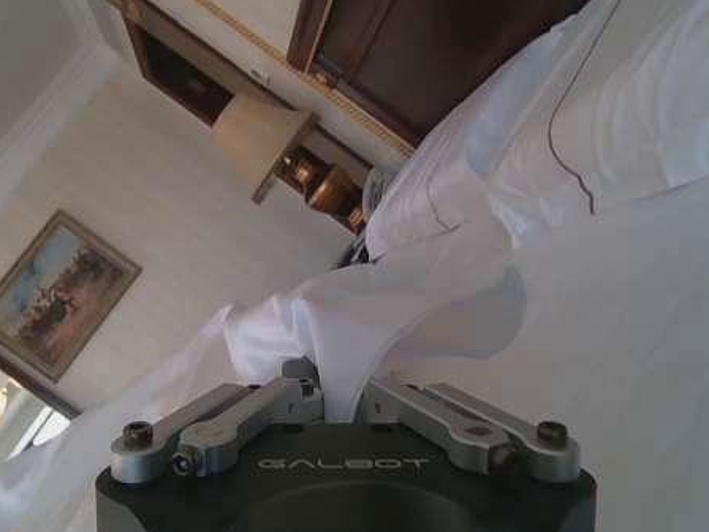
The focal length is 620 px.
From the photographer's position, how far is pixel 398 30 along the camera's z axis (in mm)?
1541

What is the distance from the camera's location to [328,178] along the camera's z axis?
2.40 metres

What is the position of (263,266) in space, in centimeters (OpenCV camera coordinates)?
(-54.5, 0.1, 365.9)

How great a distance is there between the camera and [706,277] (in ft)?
1.67

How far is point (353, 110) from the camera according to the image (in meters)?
2.17

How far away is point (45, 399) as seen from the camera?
3.30 meters

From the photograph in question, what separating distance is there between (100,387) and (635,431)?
3427mm

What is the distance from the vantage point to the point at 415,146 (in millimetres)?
2015

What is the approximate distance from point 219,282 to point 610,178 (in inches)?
122.15

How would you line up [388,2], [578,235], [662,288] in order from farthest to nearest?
1. [388,2]
2. [578,235]
3. [662,288]

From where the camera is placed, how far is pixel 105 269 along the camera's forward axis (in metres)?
3.46

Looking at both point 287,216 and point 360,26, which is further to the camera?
point 287,216

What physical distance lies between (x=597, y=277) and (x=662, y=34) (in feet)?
0.79

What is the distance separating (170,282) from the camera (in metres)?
3.54

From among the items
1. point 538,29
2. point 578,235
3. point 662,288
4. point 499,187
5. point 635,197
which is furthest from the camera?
point 538,29

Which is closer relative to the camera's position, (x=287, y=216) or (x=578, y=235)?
(x=578, y=235)

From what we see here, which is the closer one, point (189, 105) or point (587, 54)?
point (587, 54)

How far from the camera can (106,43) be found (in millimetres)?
3464

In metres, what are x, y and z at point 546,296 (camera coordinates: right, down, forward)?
(0.214, 0.033, 0.727)

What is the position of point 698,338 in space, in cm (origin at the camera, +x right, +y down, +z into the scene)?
(24.5, 5.1, 47.3)

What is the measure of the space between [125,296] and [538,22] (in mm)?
2877

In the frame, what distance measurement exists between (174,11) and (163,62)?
955 millimetres

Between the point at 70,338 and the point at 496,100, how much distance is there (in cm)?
298.0
